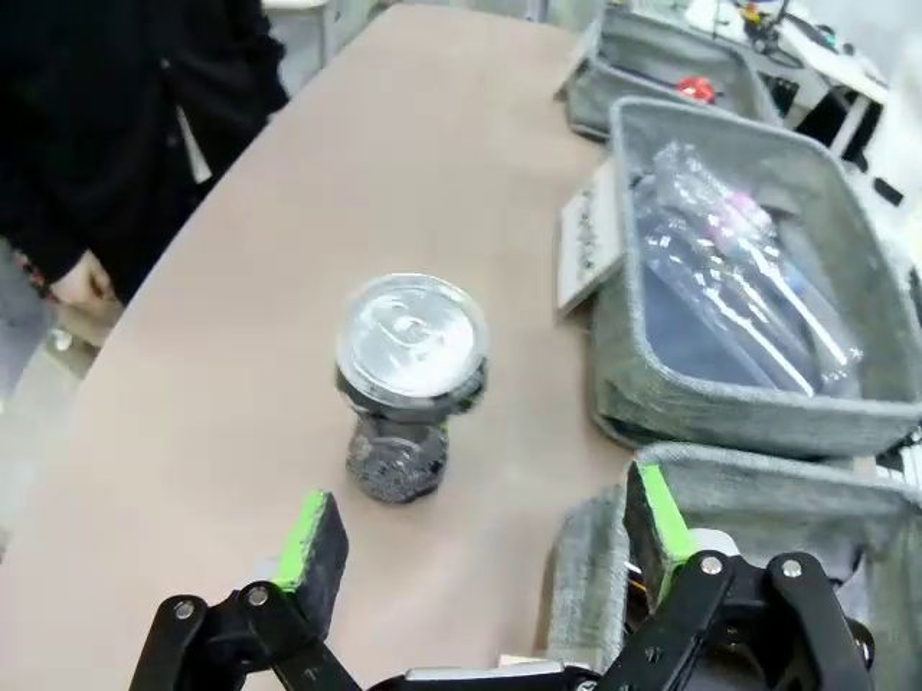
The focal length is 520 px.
Question: I'm about to grab the can at [411, 344]. How wide is it (millimetres)? Number only.
Answer: 52

Question: From the can at [411, 344], how far is the grey basket at [793, 172] (millimetres)? Number only.
Answer: 435

Question: Which is further into the scene, the can at [411, 344] or the grey basket at [793, 172]?
Answer: grey basket

